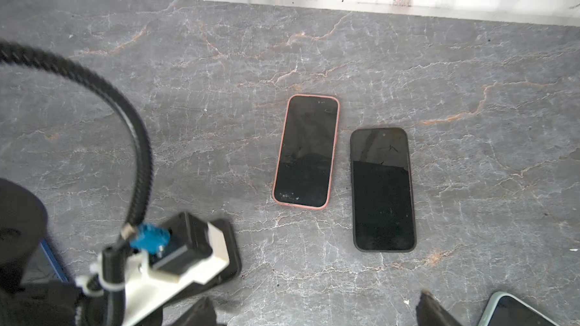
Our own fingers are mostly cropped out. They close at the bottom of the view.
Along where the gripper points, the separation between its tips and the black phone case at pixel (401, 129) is 22.7 cm.
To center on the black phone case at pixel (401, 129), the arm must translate right.
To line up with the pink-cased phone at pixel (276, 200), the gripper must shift left.
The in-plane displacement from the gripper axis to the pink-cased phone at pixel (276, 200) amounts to 4.5 cm left and 5.6 cm down.
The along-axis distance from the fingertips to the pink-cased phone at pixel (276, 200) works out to 18.3 cm.
